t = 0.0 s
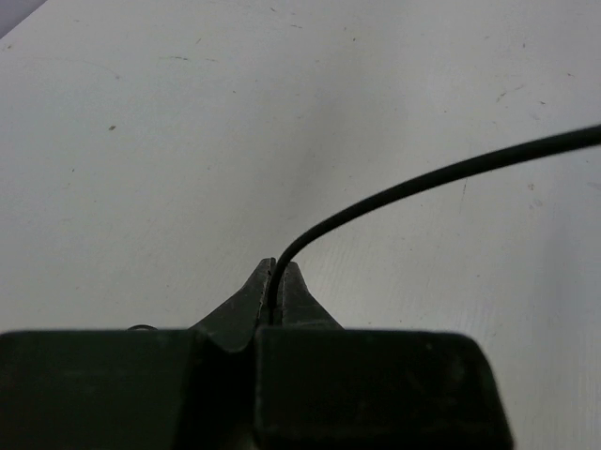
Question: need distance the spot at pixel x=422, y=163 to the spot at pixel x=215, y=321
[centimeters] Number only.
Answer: 27.2

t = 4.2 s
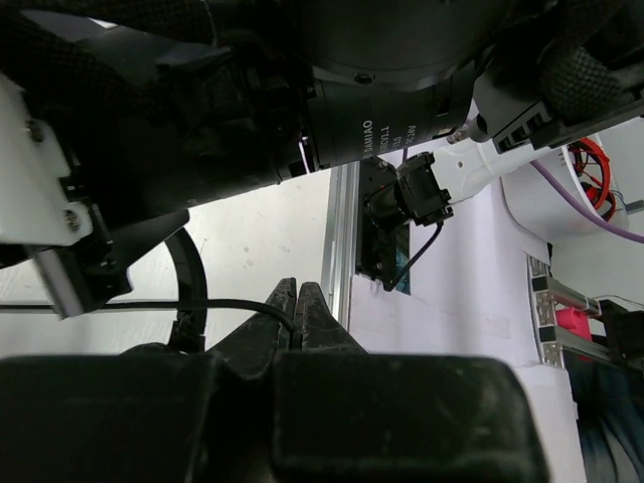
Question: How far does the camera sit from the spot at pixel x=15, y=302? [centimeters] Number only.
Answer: 30.8

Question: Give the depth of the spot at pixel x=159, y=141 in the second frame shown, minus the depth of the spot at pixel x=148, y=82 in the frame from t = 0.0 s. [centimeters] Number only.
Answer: -28.1

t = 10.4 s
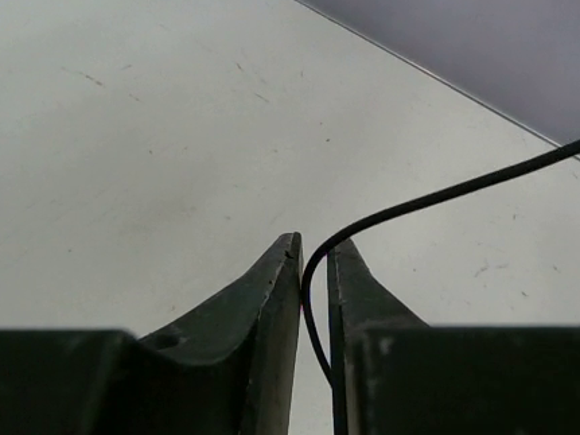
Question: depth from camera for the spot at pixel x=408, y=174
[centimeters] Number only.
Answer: 44.3

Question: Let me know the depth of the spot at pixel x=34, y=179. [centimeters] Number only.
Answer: 33.8

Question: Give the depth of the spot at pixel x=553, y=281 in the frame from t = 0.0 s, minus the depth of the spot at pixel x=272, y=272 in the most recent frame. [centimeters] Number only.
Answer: 14.6

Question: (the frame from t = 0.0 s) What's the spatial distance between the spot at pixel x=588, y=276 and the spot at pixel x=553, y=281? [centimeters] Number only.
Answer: 2.5

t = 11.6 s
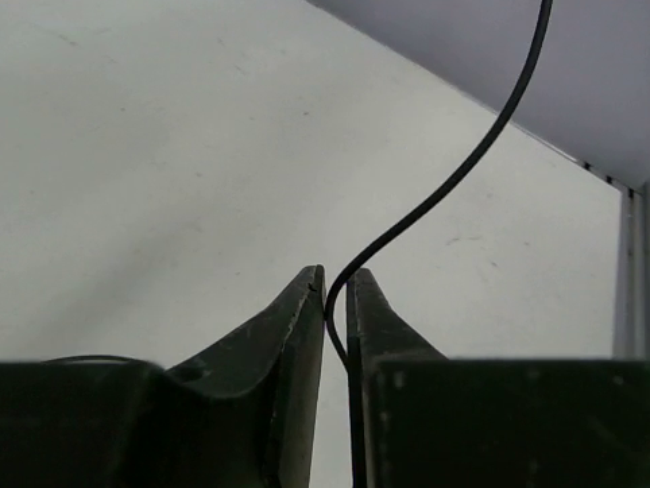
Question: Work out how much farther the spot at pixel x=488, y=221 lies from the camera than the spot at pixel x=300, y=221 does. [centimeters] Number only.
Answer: 7.3

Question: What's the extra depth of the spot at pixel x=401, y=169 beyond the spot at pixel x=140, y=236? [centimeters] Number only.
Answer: 13.0

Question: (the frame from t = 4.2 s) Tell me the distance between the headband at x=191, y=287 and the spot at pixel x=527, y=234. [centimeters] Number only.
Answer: 86.7

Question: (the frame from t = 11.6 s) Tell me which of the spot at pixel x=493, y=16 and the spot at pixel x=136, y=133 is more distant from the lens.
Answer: spot at pixel x=493, y=16

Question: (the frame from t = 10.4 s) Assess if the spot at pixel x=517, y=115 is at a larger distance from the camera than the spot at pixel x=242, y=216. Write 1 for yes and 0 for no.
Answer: 1

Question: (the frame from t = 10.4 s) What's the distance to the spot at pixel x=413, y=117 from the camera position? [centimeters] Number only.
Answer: 50.3

